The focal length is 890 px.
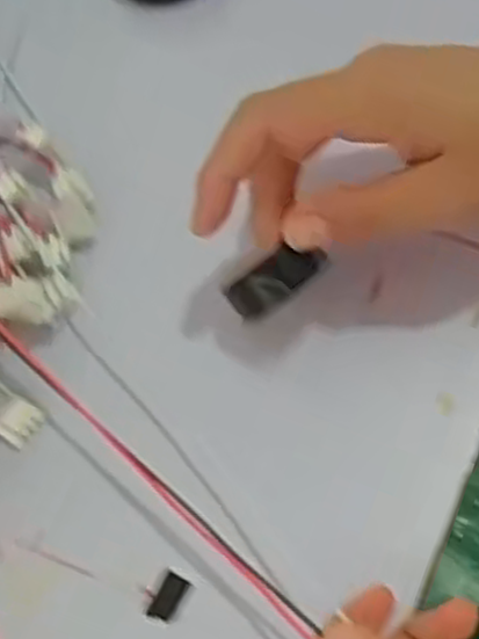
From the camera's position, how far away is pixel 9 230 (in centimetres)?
38.7

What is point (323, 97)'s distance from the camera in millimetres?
300

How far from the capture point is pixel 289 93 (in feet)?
0.990

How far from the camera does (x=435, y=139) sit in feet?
0.979

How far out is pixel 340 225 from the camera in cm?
31.7

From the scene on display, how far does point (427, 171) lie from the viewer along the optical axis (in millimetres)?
301
